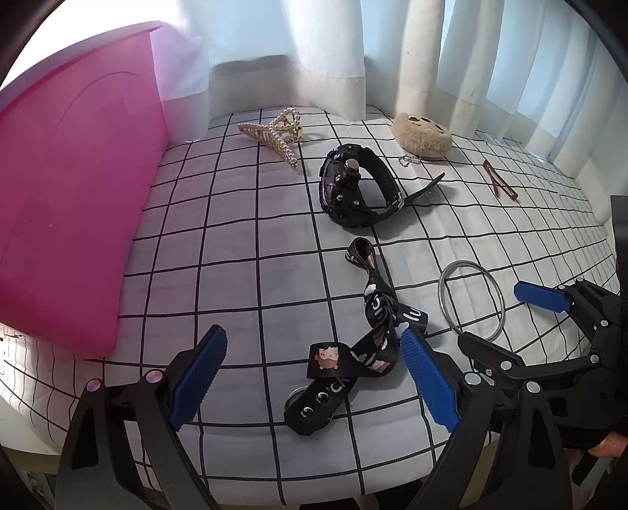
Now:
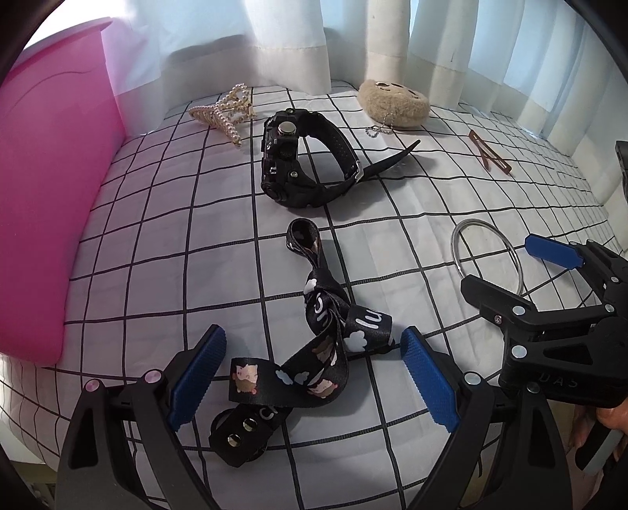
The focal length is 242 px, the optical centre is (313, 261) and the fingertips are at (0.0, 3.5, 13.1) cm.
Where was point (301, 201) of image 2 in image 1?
[357, 223]
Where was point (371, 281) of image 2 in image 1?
[408, 287]
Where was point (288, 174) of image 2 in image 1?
[352, 202]
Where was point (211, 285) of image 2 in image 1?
[284, 287]
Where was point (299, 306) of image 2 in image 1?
[358, 304]
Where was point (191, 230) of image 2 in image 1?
[259, 239]
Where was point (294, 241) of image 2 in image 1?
[357, 255]
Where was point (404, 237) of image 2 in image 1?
[431, 255]
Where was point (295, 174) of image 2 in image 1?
[357, 202]
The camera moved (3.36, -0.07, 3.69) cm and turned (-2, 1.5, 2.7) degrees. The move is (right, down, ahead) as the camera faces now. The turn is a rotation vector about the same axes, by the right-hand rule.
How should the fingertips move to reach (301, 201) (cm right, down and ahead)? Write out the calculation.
Same point in image 1: (357, 223)
Lens distortion: small
With the camera's turn undone = (357, 223) rotated by (2, -1.5, -2.7) degrees = (349, 213)
Shift in x = 349 - 301 = 48 px
Pixels from centre = 349 - 313 = 36 px
Depth = (focal length · move right - pixels from centre · move ahead) / shift = (242 · 3.36 - 36 · 3.69) / 48 = (813.12 - 132.84) / 48 = 680.28 / 48 = 14.2 cm
Right of the camera ≈ -0.7 cm
Down from the camera ≈ -3.7 cm
From the fingertips = (right, down, depth) - fingertips = (-0.7, -3.7, 14.2) - (0.0, 3.5, 13.1) = (-0.7, -7.2, 1.1) cm
If I closed now, would that point be between the fingertips? no
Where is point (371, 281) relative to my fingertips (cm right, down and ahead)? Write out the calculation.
Same point in image 1: (408, 287)
Lens distortion: too large to triangulate
Depth by eye ≈ 13.0 cm
Right of the camera = (x - centre x) · depth / focal length = (371 - 313) · 13.0 / 242 = 3.1 cm
Down from the camera = (y - centre y) · depth / focal length = (281 - 261) · 13.0 / 242 = 1.1 cm
From the fingertips = (right, down, depth) - fingertips = (3.1, 1.1, 13.0) - (0.0, 3.5, 13.1) = (3.1, -2.4, -0.1) cm
If I closed now, would that point be between the fingertips? no
